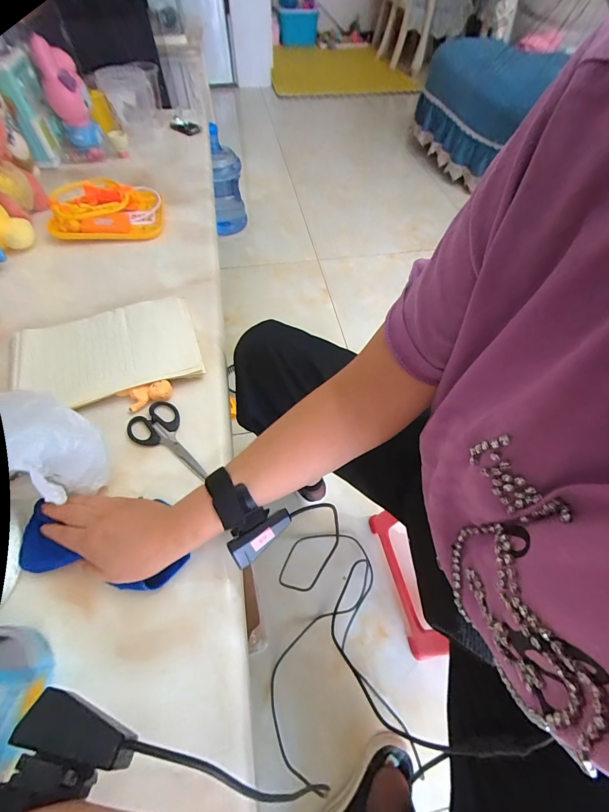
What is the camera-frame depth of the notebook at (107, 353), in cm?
49.7
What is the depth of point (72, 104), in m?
0.706
